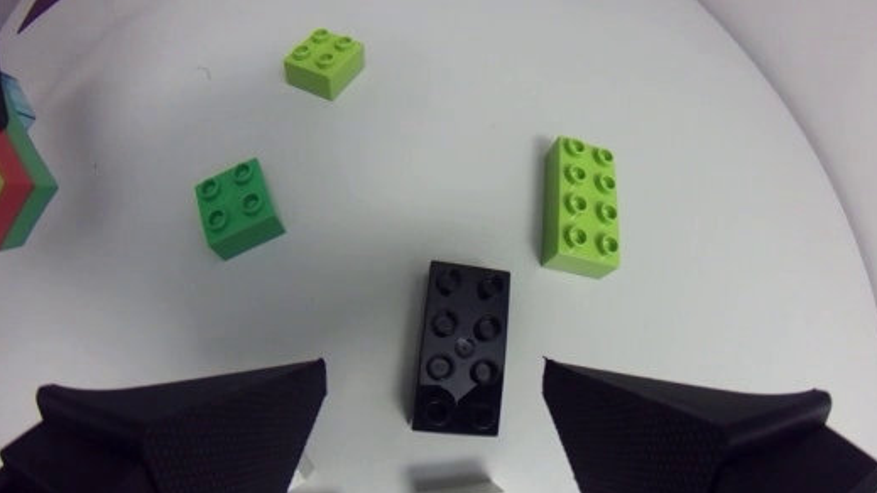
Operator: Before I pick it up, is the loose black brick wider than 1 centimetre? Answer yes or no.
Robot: Yes
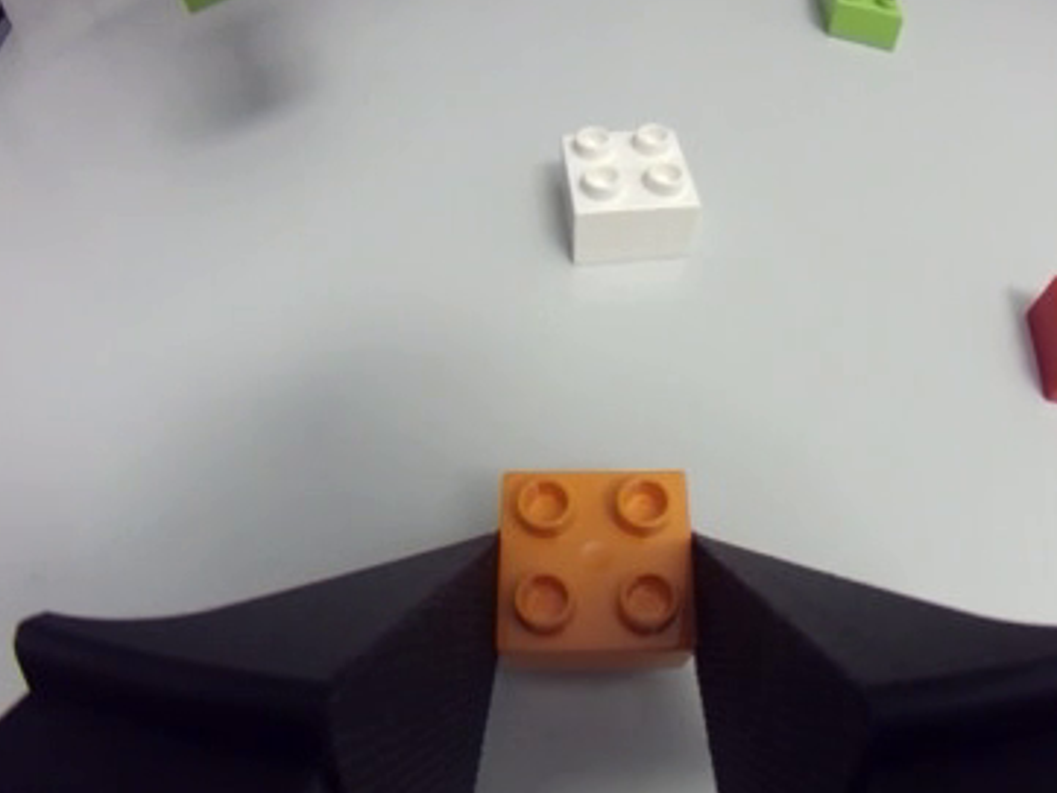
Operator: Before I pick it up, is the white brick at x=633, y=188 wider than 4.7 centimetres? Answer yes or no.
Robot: No
